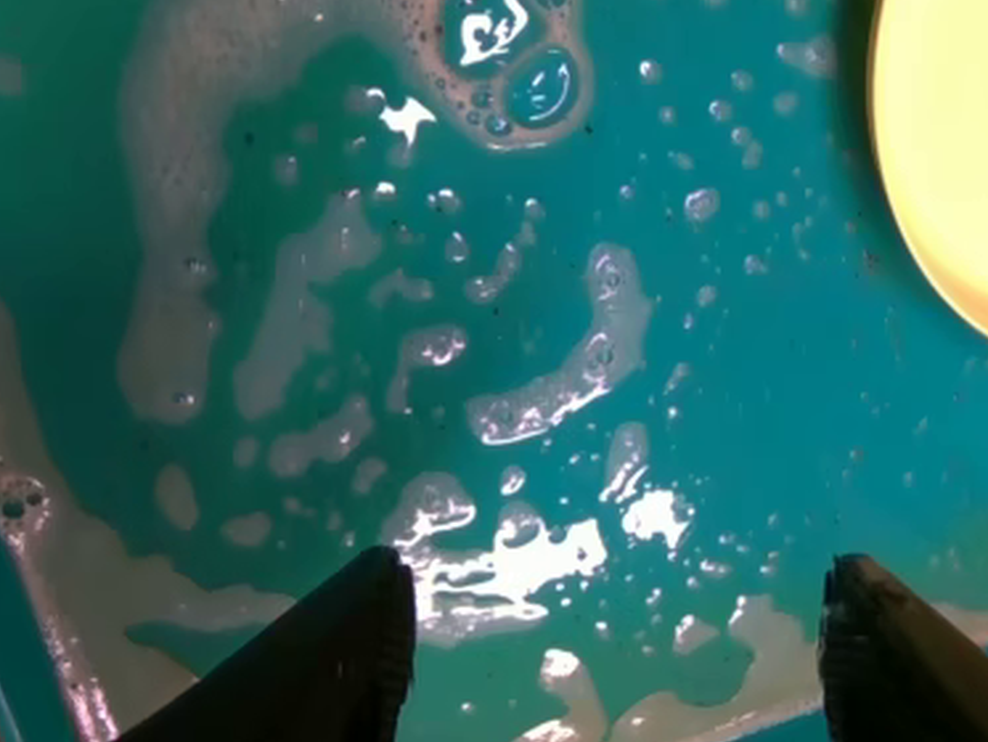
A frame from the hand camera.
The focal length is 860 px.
### Lateral offset direction of the tray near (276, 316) relative to the TCP: left or right?
left

### How far ahead of your fingertips is the tray, counting only the way the gripper faces (centimeters)? Just the number.
11.8

